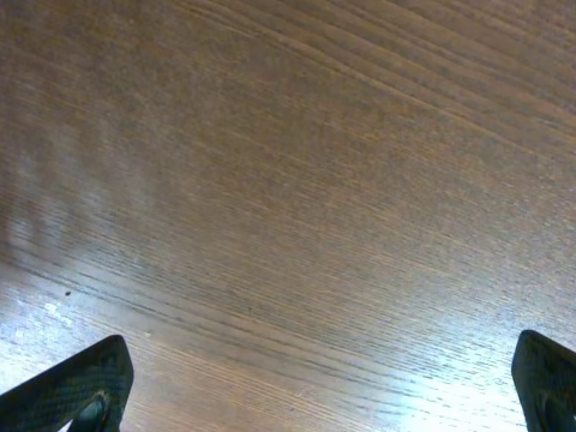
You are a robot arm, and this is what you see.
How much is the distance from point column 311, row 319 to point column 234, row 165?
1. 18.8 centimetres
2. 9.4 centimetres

2

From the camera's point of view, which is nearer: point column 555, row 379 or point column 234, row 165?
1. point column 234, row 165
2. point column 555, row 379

2

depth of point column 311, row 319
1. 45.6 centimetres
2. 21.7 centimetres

2

